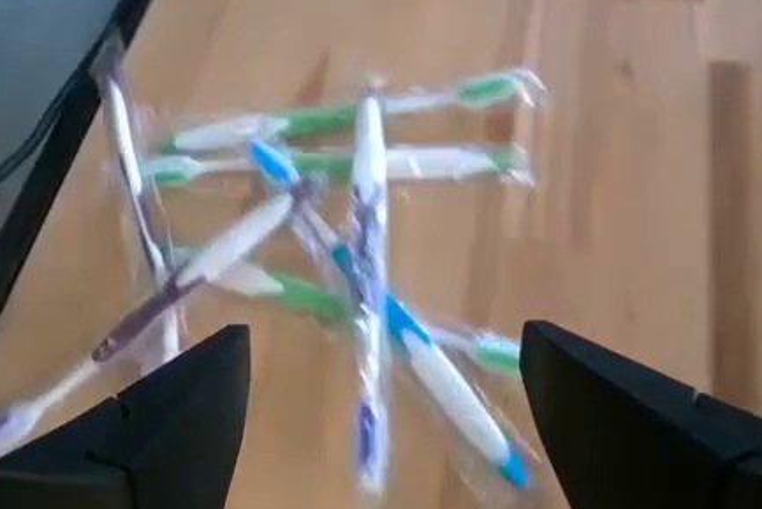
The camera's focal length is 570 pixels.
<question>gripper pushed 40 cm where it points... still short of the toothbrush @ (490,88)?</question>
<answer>no</answer>
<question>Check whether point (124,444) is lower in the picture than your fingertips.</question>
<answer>yes</answer>
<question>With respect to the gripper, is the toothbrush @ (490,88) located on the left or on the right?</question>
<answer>right</answer>
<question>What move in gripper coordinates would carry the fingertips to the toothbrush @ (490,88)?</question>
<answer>6.4 cm right, 2.8 cm up, 20.2 cm forward</answer>
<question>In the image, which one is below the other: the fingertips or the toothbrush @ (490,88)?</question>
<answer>the fingertips</answer>
